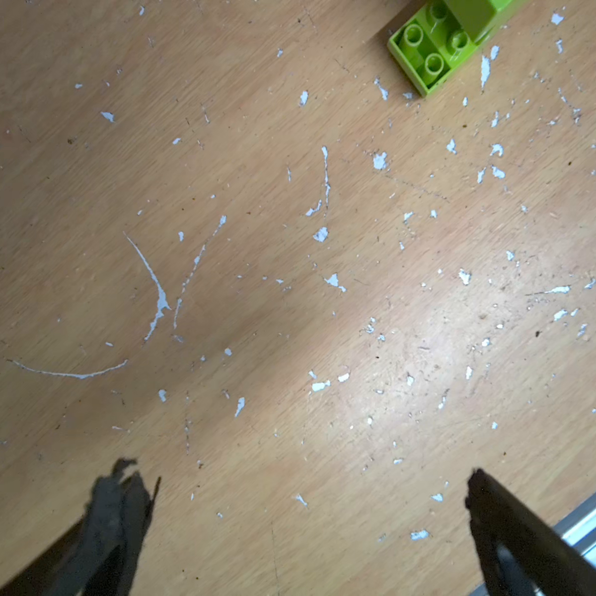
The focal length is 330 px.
I'd like the distance from the camera to the lime green studded plastic brick at [430, 60]. [inches] 6.4 inches
how far should the hand go to the side and up or down to be in front of the lime green studded plastic brick at [430, 60]
[inches] right 2.5 inches, up 4.4 inches
